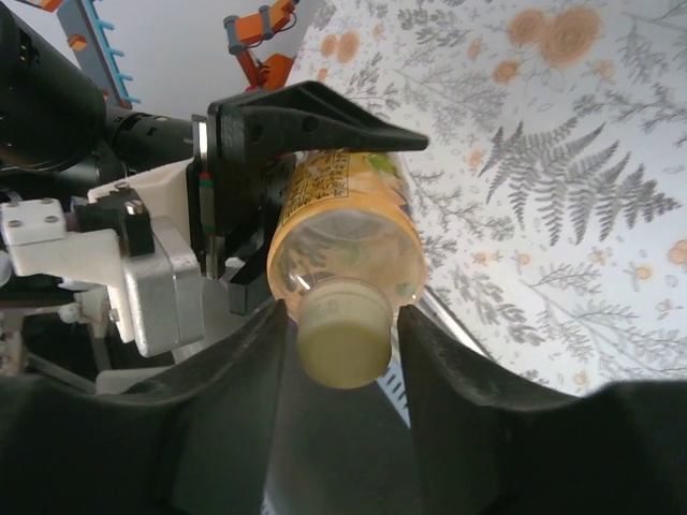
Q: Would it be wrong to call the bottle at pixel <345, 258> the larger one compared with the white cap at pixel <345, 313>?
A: no
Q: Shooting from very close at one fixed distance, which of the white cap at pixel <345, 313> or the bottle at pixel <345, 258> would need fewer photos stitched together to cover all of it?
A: the white cap
